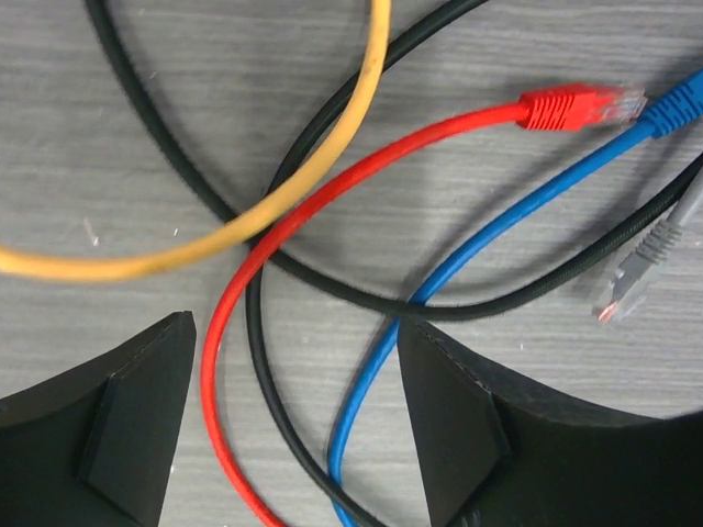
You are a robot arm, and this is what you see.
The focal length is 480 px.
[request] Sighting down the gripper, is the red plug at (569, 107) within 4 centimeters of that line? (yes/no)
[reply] no
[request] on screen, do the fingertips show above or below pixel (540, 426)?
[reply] above
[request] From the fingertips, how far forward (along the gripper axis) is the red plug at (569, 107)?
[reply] 5.3 centimeters
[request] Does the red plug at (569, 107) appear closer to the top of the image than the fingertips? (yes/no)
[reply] yes
